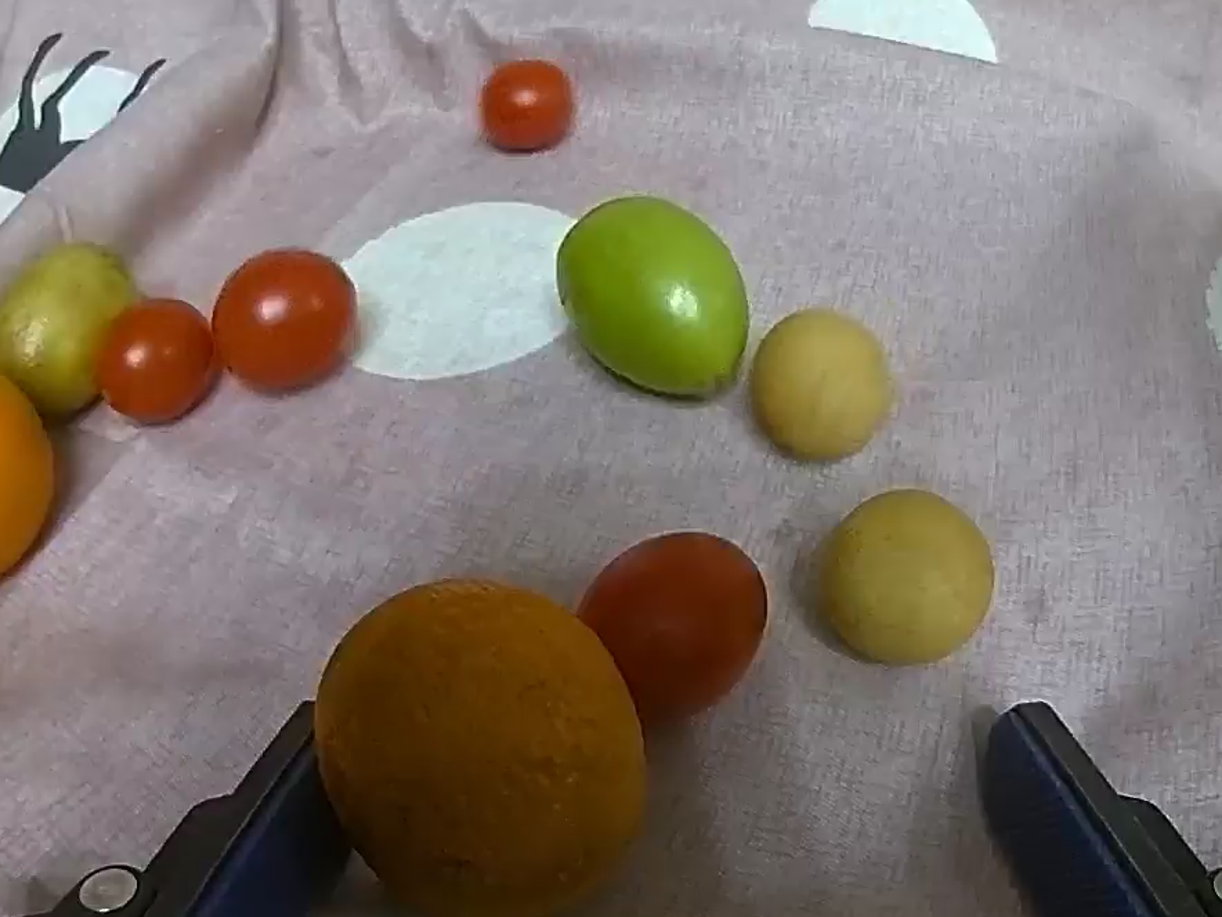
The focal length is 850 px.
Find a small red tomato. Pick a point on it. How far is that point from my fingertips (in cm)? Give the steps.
Where the fingertips would meet: at (689, 713), depth ≈ 12.9 cm
Small red tomato: at (682, 607), depth ≈ 11.0 cm
Ahead = object depth - fingertip depth = 11.0 - 12.9 = -1.9 cm
Right of the fingertips ≈ -0.1 cm
Down from the fingertips ≈ -2.0 cm
Total distance = √(ahead² + right² + down²) = √((-1.9)² + (-0.1)² + (-2.0)²) = 2.8 cm
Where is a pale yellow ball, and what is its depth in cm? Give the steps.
Pixel: (820, 383)
Edge pixels: (782, 448), (857, 322)
Apparent size = √((857 - 782)² + (448 - 322)²) = 147 px
Physical size ≈ 2.6 cm
Depth = focal length × physical size / apparent size = 850 × 2.6 / 147 = 15.0 cm
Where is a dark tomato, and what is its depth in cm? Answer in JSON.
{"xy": [528, 96], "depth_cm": 22.4}
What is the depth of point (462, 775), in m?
0.08
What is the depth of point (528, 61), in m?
0.23
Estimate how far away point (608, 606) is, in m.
0.11
